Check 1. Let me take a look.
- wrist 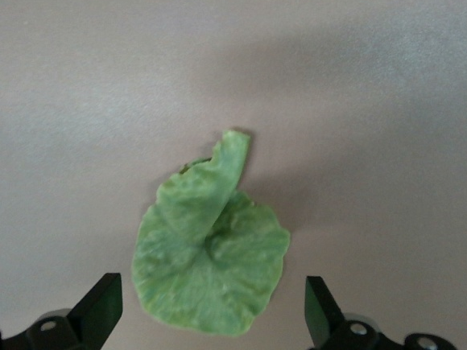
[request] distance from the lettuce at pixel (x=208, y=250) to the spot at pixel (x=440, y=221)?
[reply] Roughly 6.3 inches in a straight line.
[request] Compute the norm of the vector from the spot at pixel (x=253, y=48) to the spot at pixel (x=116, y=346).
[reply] About 9.5 inches.
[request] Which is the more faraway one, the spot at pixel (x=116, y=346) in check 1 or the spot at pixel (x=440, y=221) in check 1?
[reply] The spot at pixel (x=116, y=346) in check 1 is farther.
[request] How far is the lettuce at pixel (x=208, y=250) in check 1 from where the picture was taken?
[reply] I'd say 8.5 inches.
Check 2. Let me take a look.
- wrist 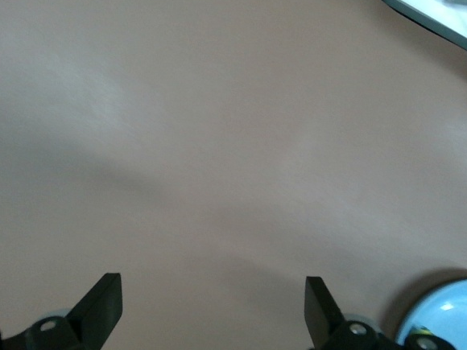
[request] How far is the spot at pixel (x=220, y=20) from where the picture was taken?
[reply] Around 13.8 inches.
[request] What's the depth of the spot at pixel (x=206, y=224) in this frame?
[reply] Roughly 14.1 inches.
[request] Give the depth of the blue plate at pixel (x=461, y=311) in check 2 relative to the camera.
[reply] Its depth is about 14.8 inches.
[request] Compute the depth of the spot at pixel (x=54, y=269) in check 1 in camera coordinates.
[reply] Close to 8.9 inches.
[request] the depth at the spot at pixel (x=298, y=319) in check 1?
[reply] About 9.2 inches.
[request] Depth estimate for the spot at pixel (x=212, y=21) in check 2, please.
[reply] Looks like 13.8 inches.
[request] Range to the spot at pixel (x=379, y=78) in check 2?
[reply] Its depth is about 14.5 inches.
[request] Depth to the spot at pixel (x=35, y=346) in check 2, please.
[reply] It's roughly 3.8 inches from the lens.
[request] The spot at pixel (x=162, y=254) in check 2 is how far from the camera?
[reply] It's 13.9 inches away.
